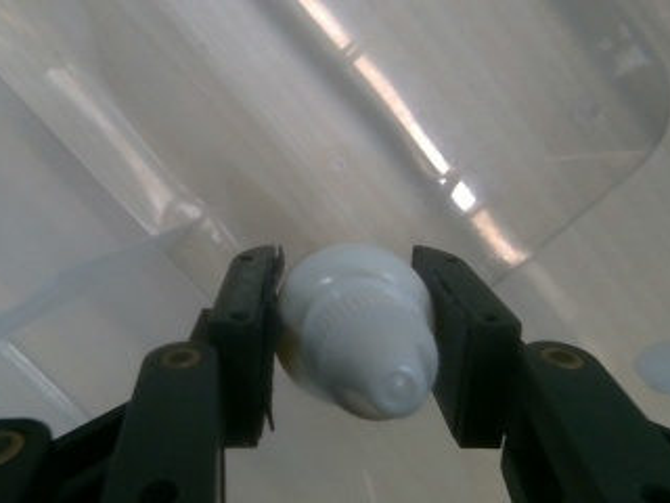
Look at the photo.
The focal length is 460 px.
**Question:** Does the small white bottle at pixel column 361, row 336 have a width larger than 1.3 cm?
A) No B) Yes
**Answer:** B

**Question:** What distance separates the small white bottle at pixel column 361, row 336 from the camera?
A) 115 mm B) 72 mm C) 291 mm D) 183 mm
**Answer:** B

